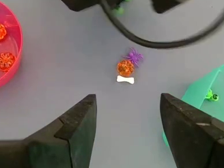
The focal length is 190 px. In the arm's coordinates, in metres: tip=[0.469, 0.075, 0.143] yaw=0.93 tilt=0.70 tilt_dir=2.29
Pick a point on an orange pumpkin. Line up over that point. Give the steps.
Orange pumpkin: pixel (126, 67)
Spot straight below the gripper: (98, 122)
Gap right in the picture ≈ 0.036 m
Gap up in the picture ≈ 0.077 m
Picture right, in the arm's axes = (cos(yaw), sin(yaw)) = (cos(0.93), sin(0.93)) = (0.598, 0.802)
Picture up, in the arm's axes = (-sin(yaw), cos(yaw)) = (-0.802, 0.598)
Move = gap right × picture right + gap up × picture up = 0.036 × (0.598, 0.802) + 0.077 × (-0.802, 0.598) = (-0.040, 0.075) m
New position = tip + move = (0.469, 0.075) + (-0.040, 0.075) = (0.429, 0.150) m
Length of the move = √((-0.040)² + 0.075²) = 0.085 m
Lined up to begin with (within 0.02 m)? 0.085 ≥ 0.02, so no
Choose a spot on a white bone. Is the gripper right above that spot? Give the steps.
White bone: pixel (124, 78)
Spot straight below the gripper: (98, 122)
Gap right in the picture ≈ 0.035 m
Gap up in the picture ≈ 0.061 m
Picture right, in the arm's axes = (cos(yaw), sin(yaw)) = (cos(0.93), sin(0.93)) = (0.598, 0.802)
Picture up, in the arm's axes = (-sin(yaw), cos(yaw)) = (-0.802, 0.598)
Move = gap right × picture right + gap up × picture up = 0.035 × (0.598, 0.802) + 0.061 × (-0.802, 0.598) = (-0.028, 0.065) m
New position = tip + move = (0.469, 0.075) + (-0.028, 0.065) = (0.441, 0.140) m
Length of the move = √((-0.028)² + 0.065²) = 0.071 m
Lined up (within 0.02 m)? 0.071 ≥ 0.02, so no
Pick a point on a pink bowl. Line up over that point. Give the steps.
Pink bowl: pixel (11, 25)
Spot straight below the gripper: (98, 122)
Gap right in the picture ≈ -0.120 m
Gap up in the picture ≈ 0.119 m
Picture right, in the arm's axes = (cos(yaw), sin(yaw)) = (cos(0.93), sin(0.93)) = (0.598, 0.802)
Picture up, in the arm's axes = (-sin(yaw), cos(yaw)) = (-0.802, 0.598)
Move = gap right × picture right + gap up × picture up = -0.120 × (0.598, 0.802) + 0.119 × (-0.802, 0.598) = (-0.167, -0.025) m
New position = tip + move = (0.469, 0.075) + (-0.167, -0.025) = (0.302, 0.050) m
Length of the move = √((-0.167)² + (-0.025)²) = 0.169 m
Lined up to begin with (within 0.02 m)? 0.169 ≥ 0.02, so no
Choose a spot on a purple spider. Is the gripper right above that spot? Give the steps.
Purple spider: pixel (133, 57)
Spot straight below the gripper: (98, 122)
Gap right in the picture ≈ 0.050 m
Gap up in the picture ≈ 0.096 m
Picture right, in the arm's axes = (cos(yaw), sin(yaw)) = (cos(0.93), sin(0.93)) = (0.598, 0.802)
Picture up, in the arm's axes = (-sin(yaw), cos(yaw)) = (-0.802, 0.598)
Move = gap right × picture right + gap up × picture up = 0.050 × (0.598, 0.802) + 0.096 × (-0.802, 0.598) = (-0.047, 0.098) m
New position = tip + move = (0.469, 0.075) + (-0.047, 0.098) = (0.422, 0.173) m
Length of the move = √((-0.047)² + 0.098²) = 0.109 m
Lined up (within 0.02 m)? 0.109 ≥ 0.02, so no
